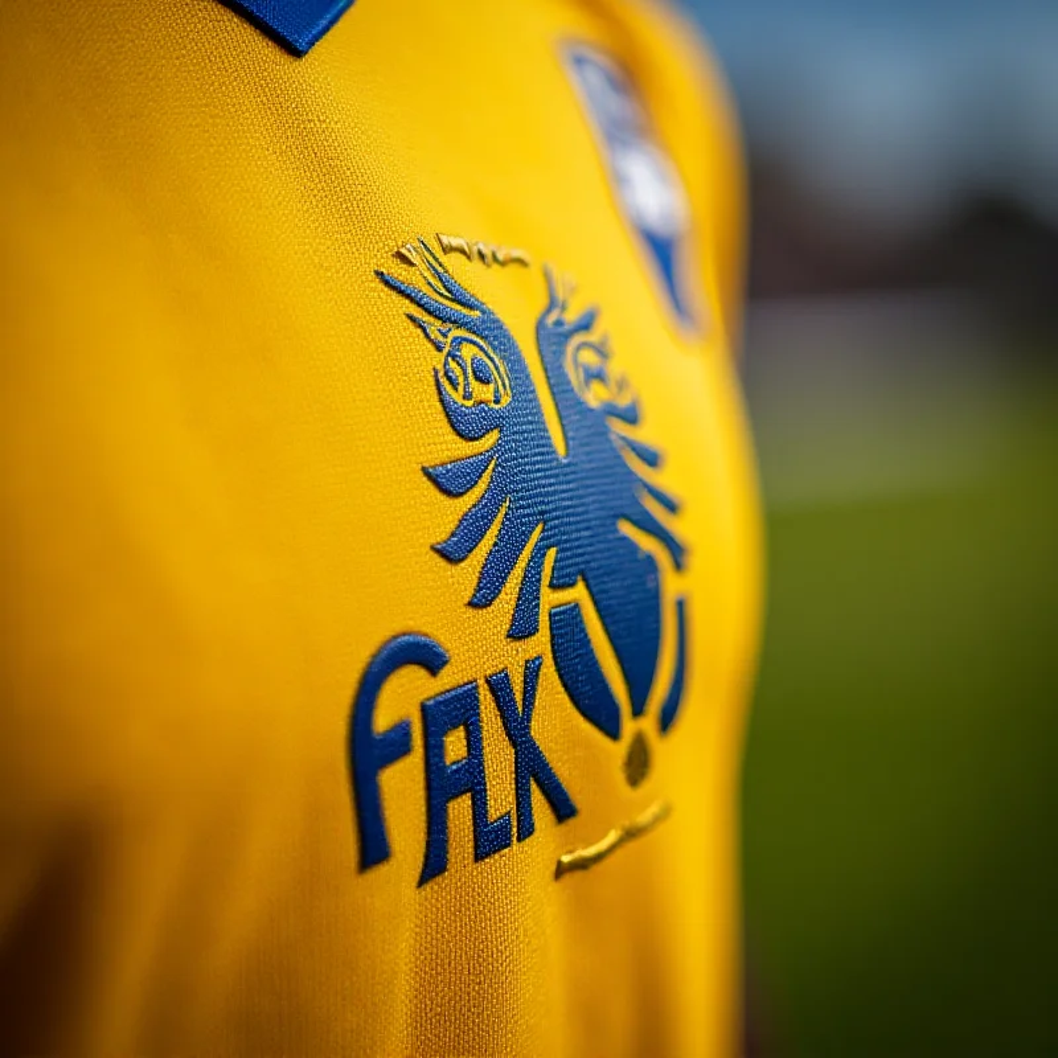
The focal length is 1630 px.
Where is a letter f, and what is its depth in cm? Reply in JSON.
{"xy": [386, 741], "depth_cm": 24.7}
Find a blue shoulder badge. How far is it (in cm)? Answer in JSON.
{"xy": [638, 171], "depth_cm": 36.6}
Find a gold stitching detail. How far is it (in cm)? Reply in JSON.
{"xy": [612, 840], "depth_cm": 28.8}
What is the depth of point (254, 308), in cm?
24.6
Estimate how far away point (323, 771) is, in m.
0.240
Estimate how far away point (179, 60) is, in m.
0.253
